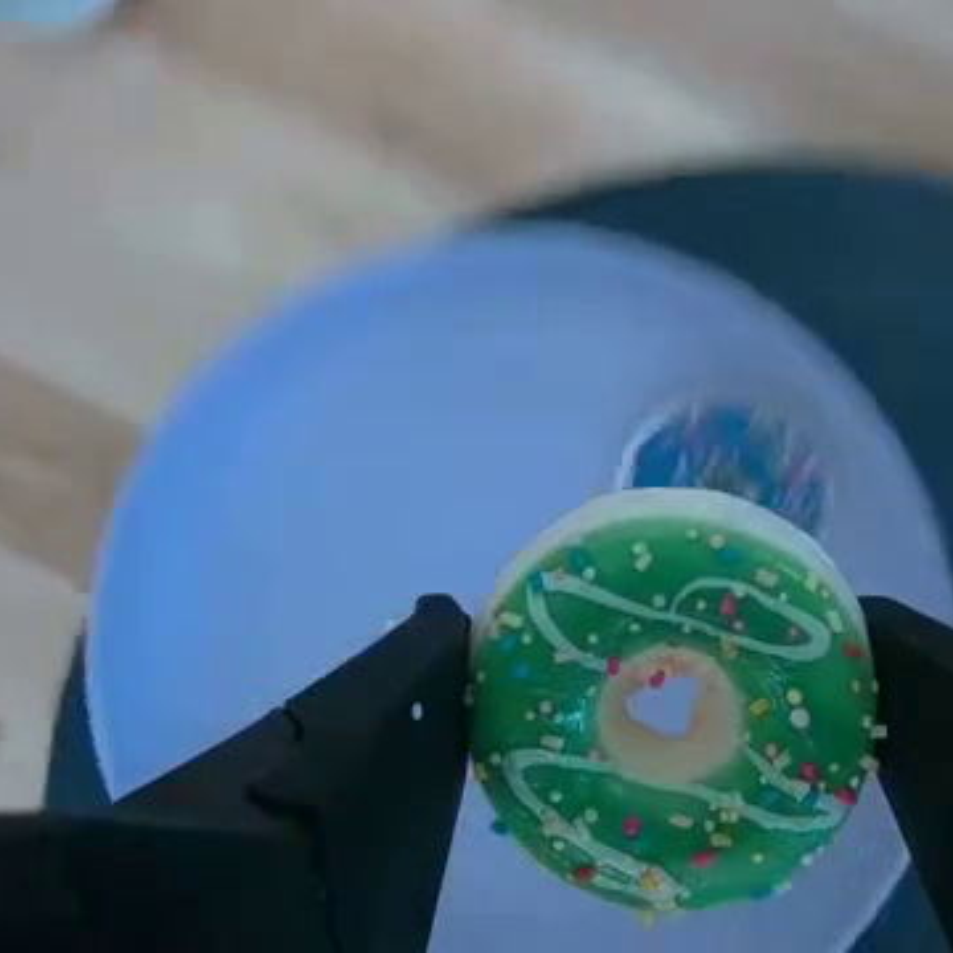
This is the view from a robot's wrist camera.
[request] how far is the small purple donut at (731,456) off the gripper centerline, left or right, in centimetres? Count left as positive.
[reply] -2.3
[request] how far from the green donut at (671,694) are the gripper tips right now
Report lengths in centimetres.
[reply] 2.3
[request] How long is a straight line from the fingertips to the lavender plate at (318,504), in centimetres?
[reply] 12.3
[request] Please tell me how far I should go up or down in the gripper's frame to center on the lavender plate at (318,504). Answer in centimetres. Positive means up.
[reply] -2.3
